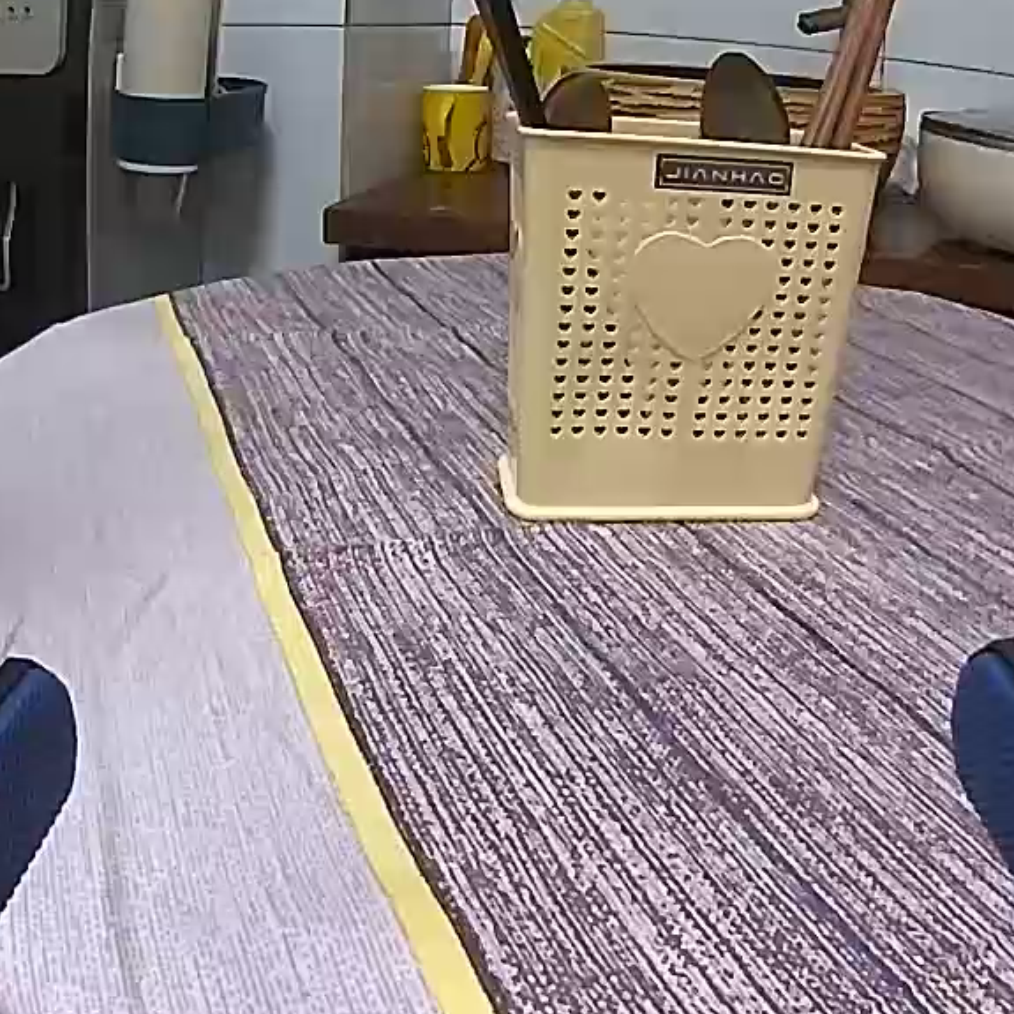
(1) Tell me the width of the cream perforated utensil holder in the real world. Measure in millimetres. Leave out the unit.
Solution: 133
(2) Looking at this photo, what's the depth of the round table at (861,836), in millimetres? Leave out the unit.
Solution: 254
